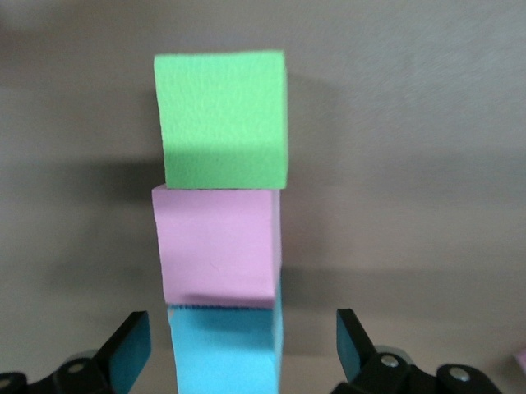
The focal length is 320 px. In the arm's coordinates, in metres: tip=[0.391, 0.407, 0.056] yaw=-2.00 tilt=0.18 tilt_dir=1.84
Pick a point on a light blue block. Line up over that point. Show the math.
Light blue block: pixel (226, 353)
Spot straight below the gripper: (244, 313)
Gap right in the image ≈ -0.007 m
Gap up in the image ≈ -0.012 m
Image right, in the arm's axes = (cos(yaw), sin(yaw)) = (cos(-2.00), sin(-2.00)) = (-0.416, -0.909)
Image up, in the arm's axes = (-sin(yaw), cos(yaw)) = (0.909, -0.416)
Move = gap right × image right + gap up × image up = -0.007 × (-0.416, -0.909) + (-0.012) × (0.909, -0.416) = (-0.008, 0.011) m
Goal = tip + move = (0.391, 0.407) + (-0.008, 0.011) = (0.383, 0.418) m
Distance to move = √((-0.008)² + 0.011²) = 0.014 m
Lined up before moving (within 0.02 m)? 0.014 < 0.02, so yes
